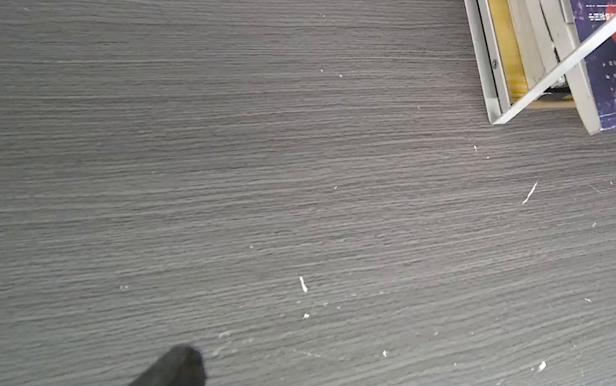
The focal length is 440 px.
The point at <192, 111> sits 328 mm from the camera.
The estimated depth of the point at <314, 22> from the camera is 353 mm.
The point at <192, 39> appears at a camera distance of 342 mm.
